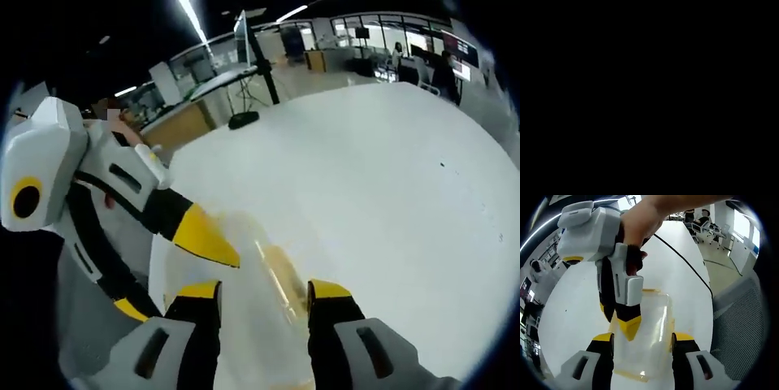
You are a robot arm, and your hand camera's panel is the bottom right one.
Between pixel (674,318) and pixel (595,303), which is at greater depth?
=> pixel (595,303)
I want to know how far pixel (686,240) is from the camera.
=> 475 mm
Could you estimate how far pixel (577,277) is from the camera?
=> 440 mm
